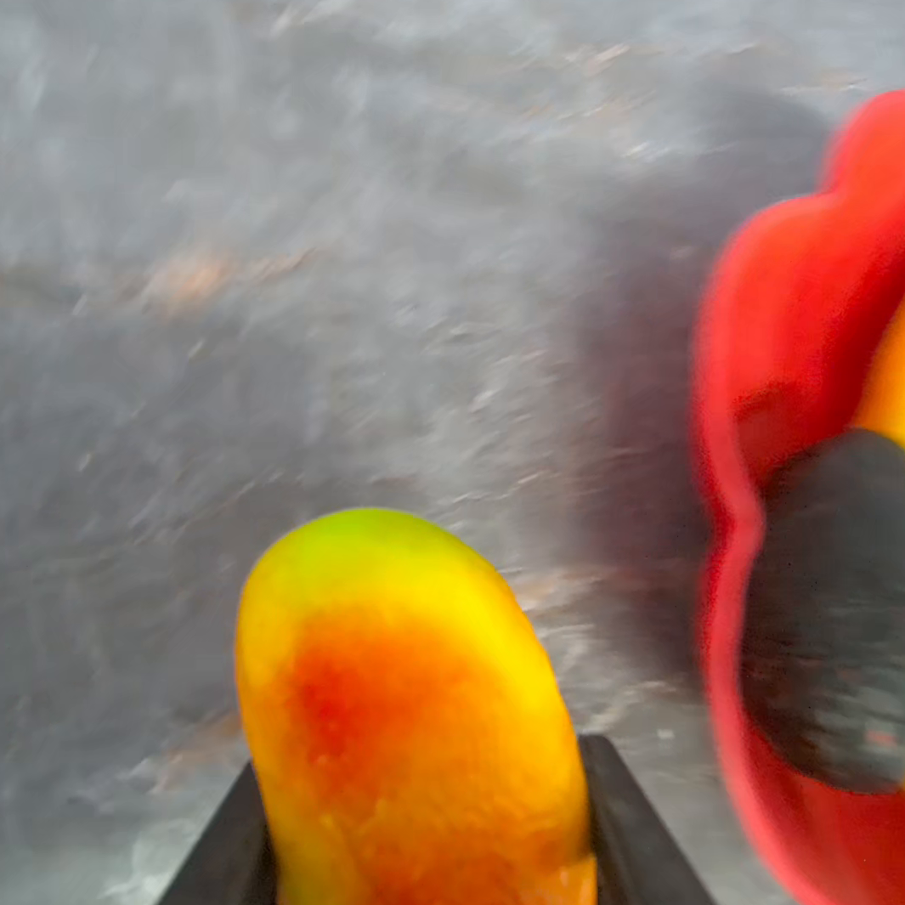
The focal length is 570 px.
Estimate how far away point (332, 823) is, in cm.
6.2
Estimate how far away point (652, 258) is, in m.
0.192
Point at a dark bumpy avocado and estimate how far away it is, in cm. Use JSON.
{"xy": [840, 642], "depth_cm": 13.8}
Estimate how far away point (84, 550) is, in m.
0.125
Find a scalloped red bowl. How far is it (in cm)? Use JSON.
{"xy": [880, 869], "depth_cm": 16.0}
